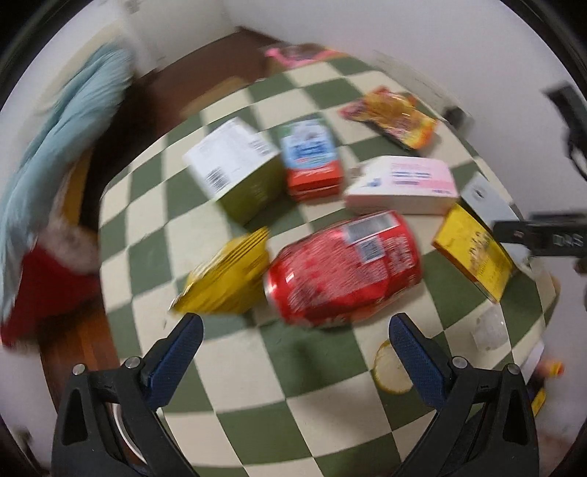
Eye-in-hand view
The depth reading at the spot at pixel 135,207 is 27 centimetres.
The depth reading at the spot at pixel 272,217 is 23 centimetres.
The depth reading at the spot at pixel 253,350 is 19 centimetres.
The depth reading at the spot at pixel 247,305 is 18 centimetres.
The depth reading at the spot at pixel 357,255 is 14 centimetres.
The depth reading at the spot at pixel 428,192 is 17 centimetres.
